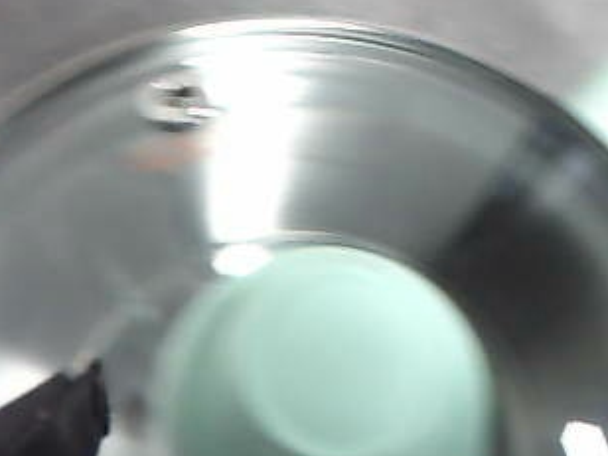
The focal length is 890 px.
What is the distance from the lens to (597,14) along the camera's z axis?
1.184ft

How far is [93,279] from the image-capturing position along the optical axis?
0.17 meters

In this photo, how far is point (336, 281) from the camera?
121 millimetres

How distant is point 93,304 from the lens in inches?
6.74

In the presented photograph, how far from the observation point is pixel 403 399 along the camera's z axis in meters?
0.12

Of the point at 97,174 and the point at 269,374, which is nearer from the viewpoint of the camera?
the point at 269,374

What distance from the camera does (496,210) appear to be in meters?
0.18

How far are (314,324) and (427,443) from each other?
24 millimetres

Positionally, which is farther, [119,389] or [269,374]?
[119,389]

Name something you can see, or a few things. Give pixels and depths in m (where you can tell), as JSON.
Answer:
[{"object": "glass lid", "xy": [253, 145]}, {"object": "green knob", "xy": [324, 407], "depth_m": 0.117}]

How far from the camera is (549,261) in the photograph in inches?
7.18

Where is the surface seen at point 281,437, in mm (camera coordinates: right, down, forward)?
(-3, 26, 117)

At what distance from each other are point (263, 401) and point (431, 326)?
2.5 cm

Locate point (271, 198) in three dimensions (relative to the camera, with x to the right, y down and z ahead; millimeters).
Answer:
(-6, -6, 181)

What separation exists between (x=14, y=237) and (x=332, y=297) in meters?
0.07

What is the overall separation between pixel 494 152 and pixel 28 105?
0.296 feet

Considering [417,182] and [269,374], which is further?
[417,182]

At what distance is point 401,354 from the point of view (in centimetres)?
11.9
